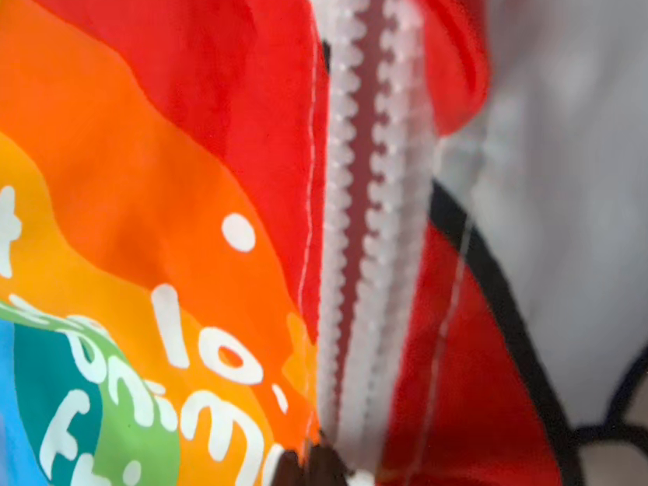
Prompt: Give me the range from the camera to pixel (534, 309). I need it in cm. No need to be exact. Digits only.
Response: 9

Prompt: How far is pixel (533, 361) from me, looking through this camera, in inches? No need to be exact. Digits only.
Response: 4

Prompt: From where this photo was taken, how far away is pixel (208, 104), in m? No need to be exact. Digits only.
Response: 0.10

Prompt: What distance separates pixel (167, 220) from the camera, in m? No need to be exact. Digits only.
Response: 0.11

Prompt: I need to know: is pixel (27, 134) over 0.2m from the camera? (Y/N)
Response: N

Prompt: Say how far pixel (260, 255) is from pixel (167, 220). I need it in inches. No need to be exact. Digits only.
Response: 1

